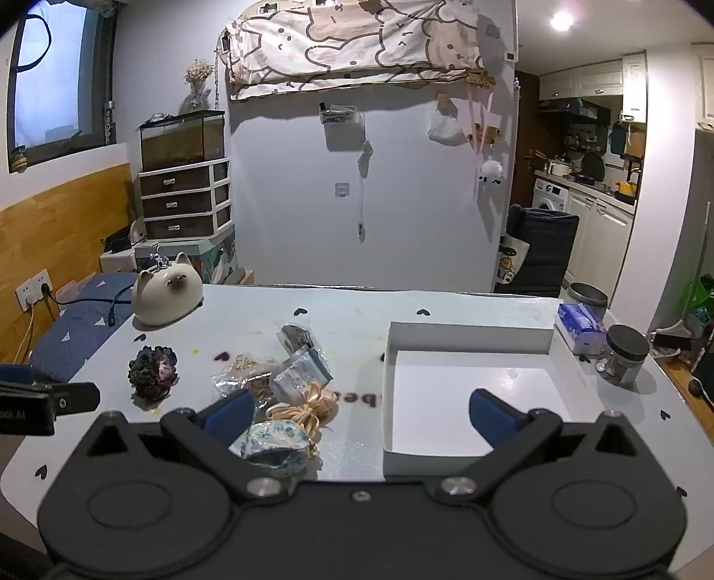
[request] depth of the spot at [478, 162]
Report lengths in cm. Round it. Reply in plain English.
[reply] The distance from the camera to the spot at [478, 162] is 116 cm.
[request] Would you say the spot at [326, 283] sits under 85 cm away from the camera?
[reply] no
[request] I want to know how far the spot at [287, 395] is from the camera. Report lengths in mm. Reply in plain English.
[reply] Looking through the camera, the spot at [287, 395] is about 450 mm away.
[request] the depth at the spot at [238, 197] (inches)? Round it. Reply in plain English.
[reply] The spot at [238, 197] is at a depth of 51 in.
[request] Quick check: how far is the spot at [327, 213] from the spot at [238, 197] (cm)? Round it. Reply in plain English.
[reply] Between the spot at [327, 213] and the spot at [238, 197], the distance is 40 cm.
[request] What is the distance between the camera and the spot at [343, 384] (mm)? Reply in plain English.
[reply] The depth of the spot at [343, 384] is 512 mm.
